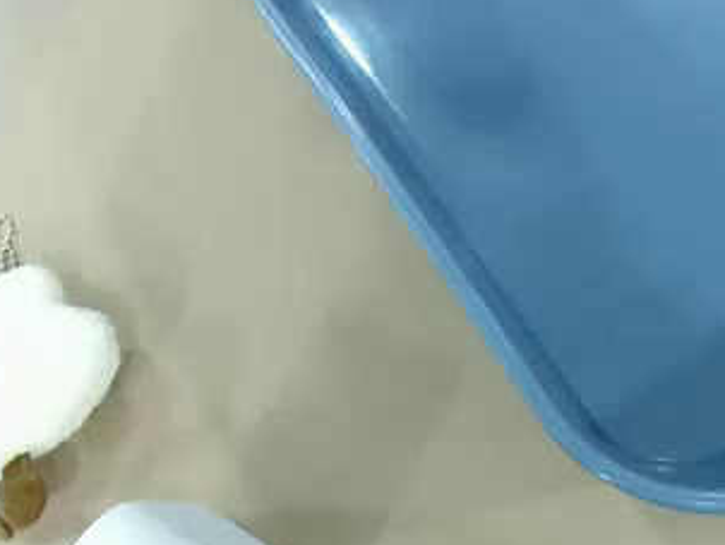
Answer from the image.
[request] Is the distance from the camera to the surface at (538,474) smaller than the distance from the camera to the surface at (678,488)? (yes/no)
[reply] no
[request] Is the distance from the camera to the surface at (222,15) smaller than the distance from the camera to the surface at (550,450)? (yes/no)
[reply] no
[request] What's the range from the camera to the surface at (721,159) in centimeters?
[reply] That's 23.8 centimetres.
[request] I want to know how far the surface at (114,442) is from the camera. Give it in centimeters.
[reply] About 27.2 centimetres from the camera.
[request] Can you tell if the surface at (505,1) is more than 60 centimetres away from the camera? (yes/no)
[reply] no
